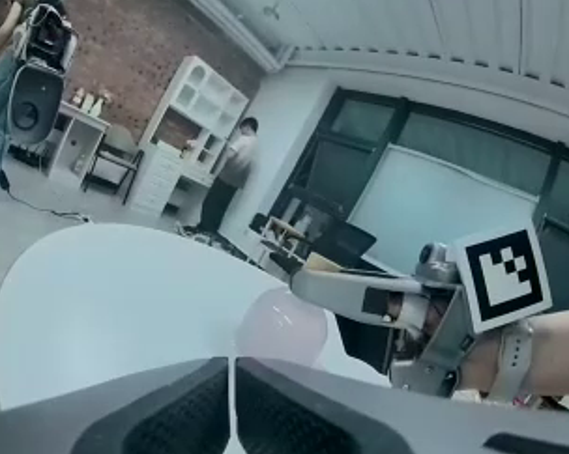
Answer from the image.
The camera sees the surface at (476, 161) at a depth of 265 cm.
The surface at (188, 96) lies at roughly 307 cm from the camera.
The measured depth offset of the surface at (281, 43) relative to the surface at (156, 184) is 81 cm.
